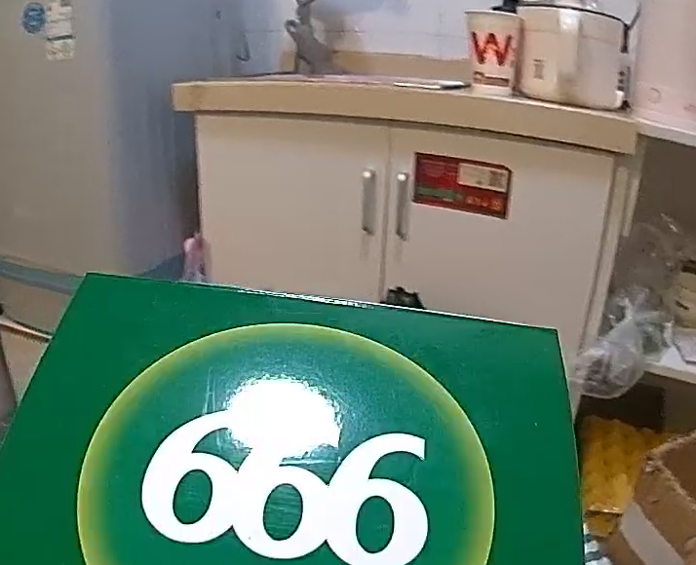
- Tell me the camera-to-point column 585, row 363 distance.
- approximately 0.880m
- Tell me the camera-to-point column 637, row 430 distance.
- approximately 1.147m
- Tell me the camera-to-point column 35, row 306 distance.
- approximately 1.181m
